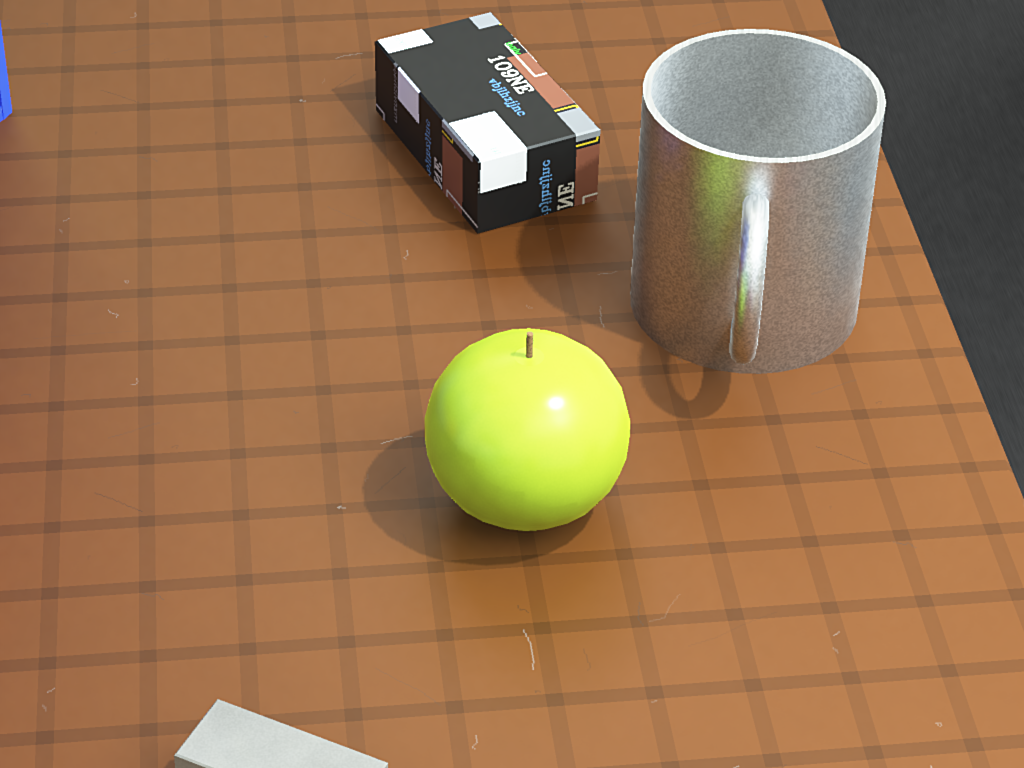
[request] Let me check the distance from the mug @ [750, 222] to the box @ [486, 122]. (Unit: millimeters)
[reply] Approximately 172 mm
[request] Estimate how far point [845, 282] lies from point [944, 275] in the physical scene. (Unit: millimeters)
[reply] Approximately 1457 mm
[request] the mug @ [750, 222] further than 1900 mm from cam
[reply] No
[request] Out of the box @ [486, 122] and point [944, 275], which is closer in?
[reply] The box @ [486, 122]
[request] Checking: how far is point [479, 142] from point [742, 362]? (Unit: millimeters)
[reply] Approximately 164 mm
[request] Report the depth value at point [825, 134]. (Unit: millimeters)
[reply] Approximately 997 mm
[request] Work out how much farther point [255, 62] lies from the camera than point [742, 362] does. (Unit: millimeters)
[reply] Approximately 205 mm
